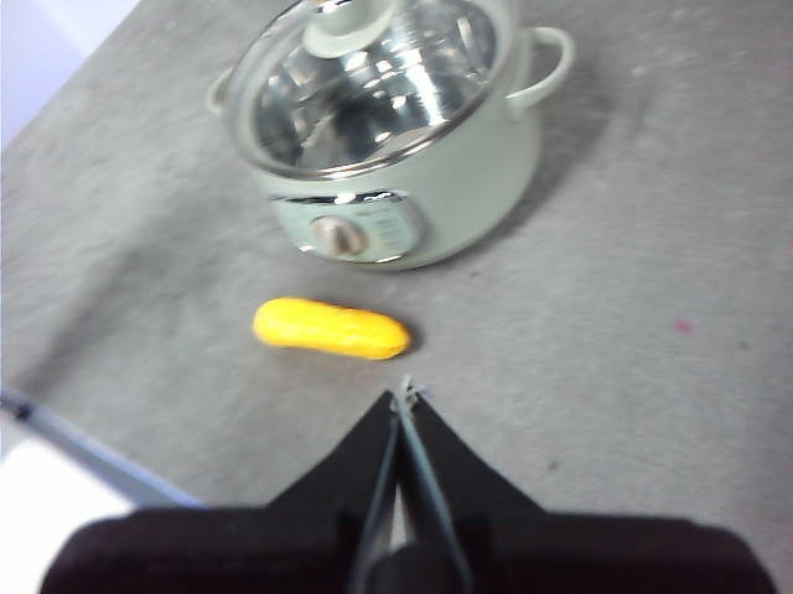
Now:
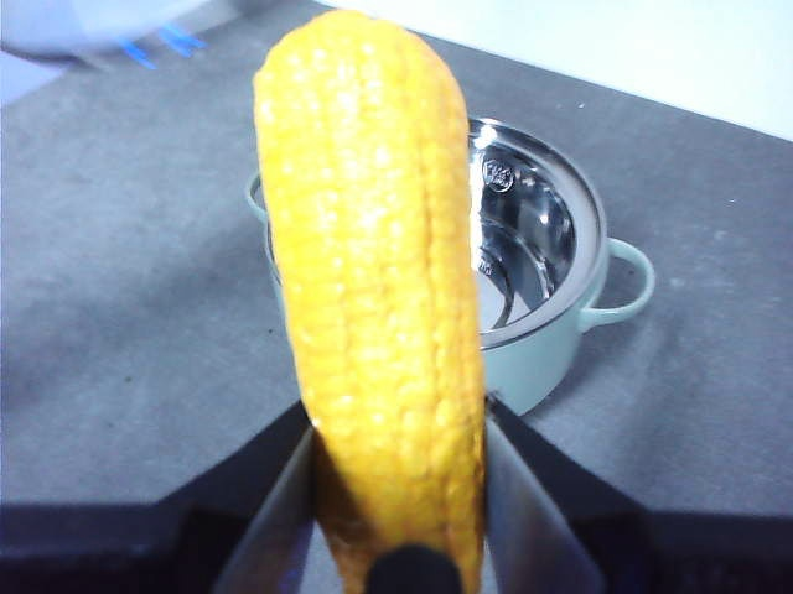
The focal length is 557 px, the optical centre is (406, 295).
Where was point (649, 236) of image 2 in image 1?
[608, 38]
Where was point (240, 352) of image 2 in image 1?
[258, 251]
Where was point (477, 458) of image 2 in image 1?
moved
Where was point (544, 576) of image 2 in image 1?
on the gripper
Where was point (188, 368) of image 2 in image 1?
[220, 275]
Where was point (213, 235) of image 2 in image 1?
[216, 168]
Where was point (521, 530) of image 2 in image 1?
on the gripper
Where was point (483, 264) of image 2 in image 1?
[443, 108]
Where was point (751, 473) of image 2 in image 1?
[729, 212]
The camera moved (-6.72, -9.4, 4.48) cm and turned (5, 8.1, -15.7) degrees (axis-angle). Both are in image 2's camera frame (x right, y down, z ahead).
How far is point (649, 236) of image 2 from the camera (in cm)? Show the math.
Same point in image 1: (608, 38)
Lens distortion: small
Corrected for the turn = (608, 38) rotated by (-5, -8.1, 15.7) degrees = (569, 153)
Disparity in y = 153 - 236 = -83 px
Pixels from centre = 153 - 295 = -142 px
Depth = (focal length * move down - pixels from centre * move ahead) / disparity = (557 * (-9.4) - (-142) * 4.48) / (-83) = (-5235.8 - (-636.16)) / (-83) = -4599.64 / (-83) = 55.4 cm
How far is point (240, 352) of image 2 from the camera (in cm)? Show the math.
Same point in image 1: (258, 251)
Lens distortion: small
Corrected for the turn = (258, 251) rotated by (-5, -8.1, 15.7) degrees = (184, 247)
Disparity in y = 247 - 352 = -105 px
Pixels from centre = 247 - 295 = -48 px
Depth = (focal length * move down - pixels from centre * move ahead) / disparity = (557 * (-9.4) - (-48) * 4.48) / (-105) = (-5235.8 - (-215.04)) / (-105) = -5020.76 / (-105) = 47.8 cm
